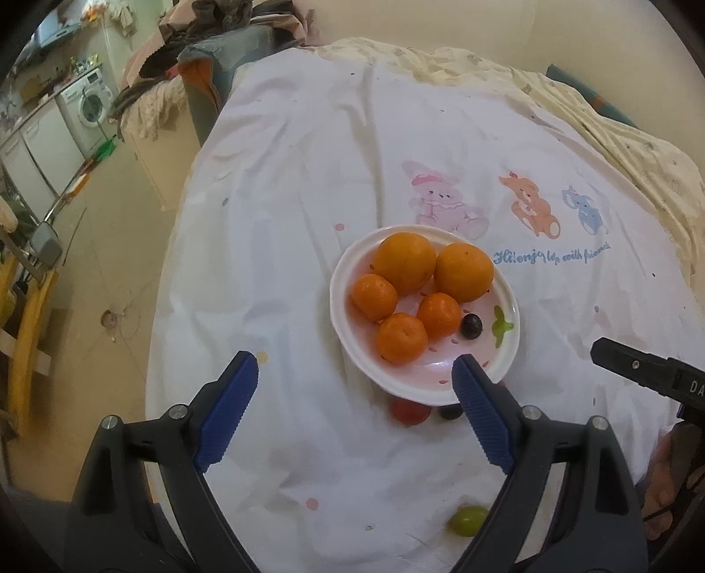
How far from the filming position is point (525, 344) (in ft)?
0.80

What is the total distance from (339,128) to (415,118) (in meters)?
0.17

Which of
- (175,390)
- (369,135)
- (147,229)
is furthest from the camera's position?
(147,229)

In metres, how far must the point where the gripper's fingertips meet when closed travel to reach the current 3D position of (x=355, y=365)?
0.08

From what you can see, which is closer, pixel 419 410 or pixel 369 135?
pixel 419 410

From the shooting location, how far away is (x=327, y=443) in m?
0.19

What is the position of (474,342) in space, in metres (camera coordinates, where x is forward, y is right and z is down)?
(0.255, 0.124, 0.061)

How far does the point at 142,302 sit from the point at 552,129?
1.47 metres

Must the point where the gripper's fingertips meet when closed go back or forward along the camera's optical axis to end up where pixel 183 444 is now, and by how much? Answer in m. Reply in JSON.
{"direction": "back", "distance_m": 0.076}

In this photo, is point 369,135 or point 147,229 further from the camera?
point 147,229

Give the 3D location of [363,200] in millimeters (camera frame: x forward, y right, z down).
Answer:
(329, 12, -103)

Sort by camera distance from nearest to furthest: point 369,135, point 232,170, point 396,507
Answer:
1. point 396,507
2. point 232,170
3. point 369,135

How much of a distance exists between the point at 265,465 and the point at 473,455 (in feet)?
0.58

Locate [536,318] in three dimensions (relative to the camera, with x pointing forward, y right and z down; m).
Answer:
(0.256, 0.207, 0.040)

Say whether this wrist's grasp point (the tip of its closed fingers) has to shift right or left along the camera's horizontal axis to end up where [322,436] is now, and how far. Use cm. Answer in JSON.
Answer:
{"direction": "left", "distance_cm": 2.5}

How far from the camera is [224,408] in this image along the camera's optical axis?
0.08 meters

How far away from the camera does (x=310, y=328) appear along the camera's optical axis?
9.39 inches

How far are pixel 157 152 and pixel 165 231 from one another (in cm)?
41.4

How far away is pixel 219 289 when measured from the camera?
0.752 feet

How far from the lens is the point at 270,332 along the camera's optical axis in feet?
0.72

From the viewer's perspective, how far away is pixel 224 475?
0.503 ft

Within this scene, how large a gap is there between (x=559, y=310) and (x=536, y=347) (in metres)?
0.07

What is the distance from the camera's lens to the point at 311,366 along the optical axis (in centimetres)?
22.0

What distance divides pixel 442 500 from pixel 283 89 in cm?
67.3

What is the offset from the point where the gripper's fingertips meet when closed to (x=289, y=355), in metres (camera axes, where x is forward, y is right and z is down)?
(0.088, -0.054, 0.026)

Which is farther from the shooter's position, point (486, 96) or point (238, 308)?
point (486, 96)

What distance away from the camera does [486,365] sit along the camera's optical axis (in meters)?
0.23
